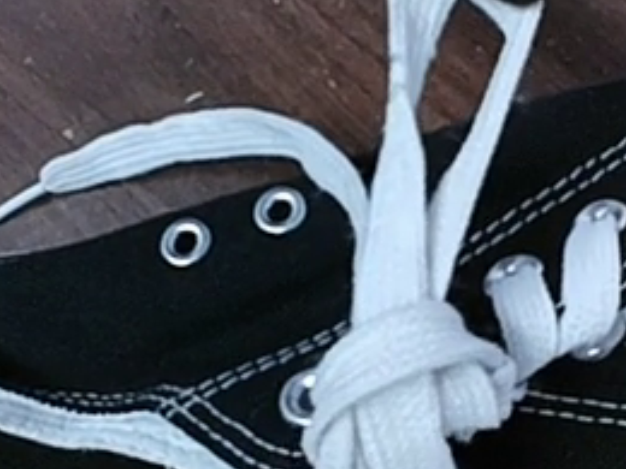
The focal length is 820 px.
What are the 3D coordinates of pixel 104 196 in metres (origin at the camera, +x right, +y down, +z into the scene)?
(-0.049, -0.009, 0.189)

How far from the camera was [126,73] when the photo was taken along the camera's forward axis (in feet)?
0.65

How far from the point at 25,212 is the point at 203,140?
5.2 centimetres

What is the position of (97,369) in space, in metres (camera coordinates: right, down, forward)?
(-0.038, 0.024, 0.139)

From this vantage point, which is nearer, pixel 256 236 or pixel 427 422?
pixel 427 422

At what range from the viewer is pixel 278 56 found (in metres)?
0.19

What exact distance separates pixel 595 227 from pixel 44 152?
0.14m

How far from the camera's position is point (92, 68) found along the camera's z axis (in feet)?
0.66

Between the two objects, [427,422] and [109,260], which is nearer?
[427,422]

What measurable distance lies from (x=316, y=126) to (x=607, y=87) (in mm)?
68

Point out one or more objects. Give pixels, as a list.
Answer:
- lace (391, 366)

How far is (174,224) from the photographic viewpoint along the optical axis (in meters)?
0.14

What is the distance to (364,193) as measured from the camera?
0.13 metres

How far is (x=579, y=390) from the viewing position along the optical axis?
0.13m

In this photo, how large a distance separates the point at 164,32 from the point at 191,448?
114 mm

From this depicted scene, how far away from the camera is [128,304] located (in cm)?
14.0

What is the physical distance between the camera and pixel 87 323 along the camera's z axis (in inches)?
5.55
